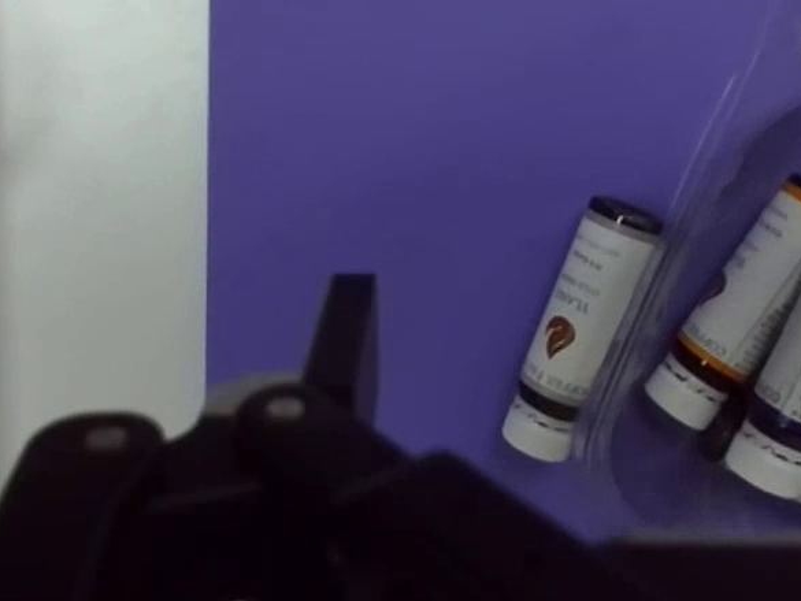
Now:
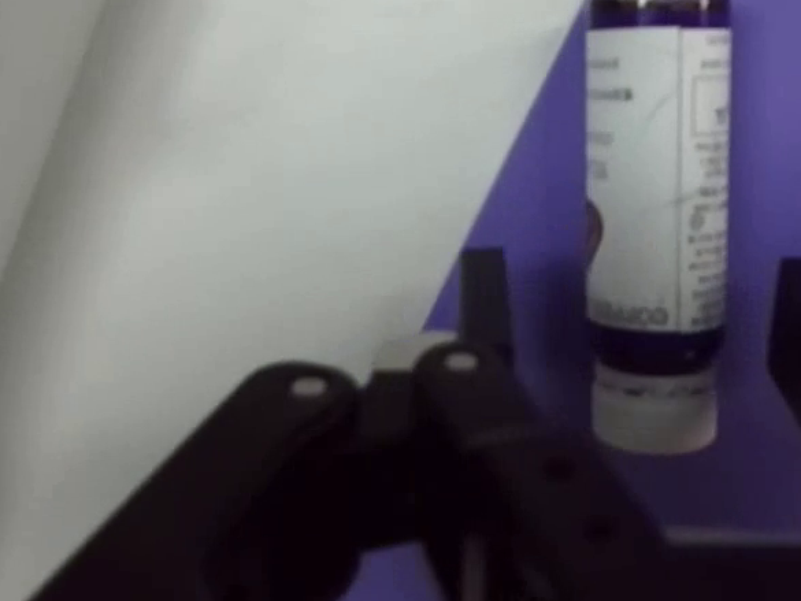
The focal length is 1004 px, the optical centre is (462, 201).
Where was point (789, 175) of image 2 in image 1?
[367, 27]
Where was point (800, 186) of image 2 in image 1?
[376, 31]
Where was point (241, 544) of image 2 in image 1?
on the gripper
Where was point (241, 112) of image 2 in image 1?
[46, 127]
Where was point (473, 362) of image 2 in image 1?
on the gripper
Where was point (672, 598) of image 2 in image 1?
on the gripper
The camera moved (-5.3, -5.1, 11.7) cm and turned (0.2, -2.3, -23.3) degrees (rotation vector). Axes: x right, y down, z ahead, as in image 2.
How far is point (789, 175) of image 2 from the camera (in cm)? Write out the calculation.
In image 1: (367, 27)
Lens distortion: small
With the camera's turn undone = (367, 27) rotated by (-0.2, 2.3, 23.3) degrees = (482, 16)
Disparity in x = 482 − 789 = -307 px
Pixels from centre = 482 − 462 = 20 px
Depth = (focal length × move right − pixels from centre × move ahead) ÷ disparity = (1004 × (-5.3) − 20 × 11.7) ÷ (-307) = (-5321.2 − 234) ÷ (-307) = -5555.2 ÷ (-307) = 18.1 cm
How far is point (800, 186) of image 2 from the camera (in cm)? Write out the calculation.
In image 1: (376, 31)
Lens distortion: small
With the camera's turn undone = (376, 31) rotated by (-0.2, 2.3, 23.3) degrees = (489, 23)
Disparity in x = 489 − 800 = -311 px
Pixels from centre = 489 − 462 = 27 px
Depth = (focal length × move right − pixels from centre × move ahead) ÷ disparity = (1004 × (-5.3) − 27 × 11.7) ÷ (-311) = (-5321.2 − 315.9) ÷ (-311) = -5637.1 ÷ (-311) = 18.1 cm
